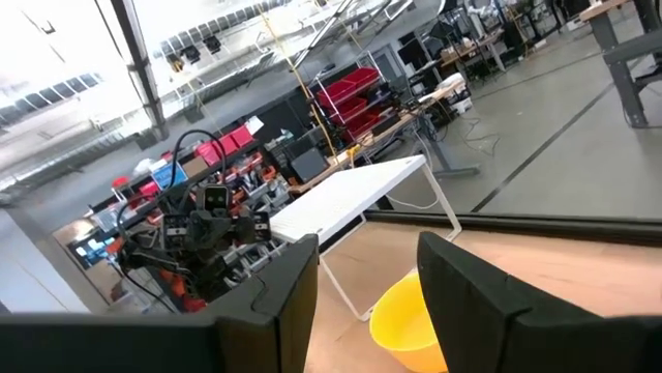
Distance from the jaw tips to the yellow bowl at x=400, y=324 along the approach axis? A rough figure will do.
Answer: 21 centimeters from the fingertips.
The yellow bowl: lateral and vertical shift needed to align the TCP? A rough figure will do.
Answer: That's 7 centimeters to the right and 22 centimeters down.
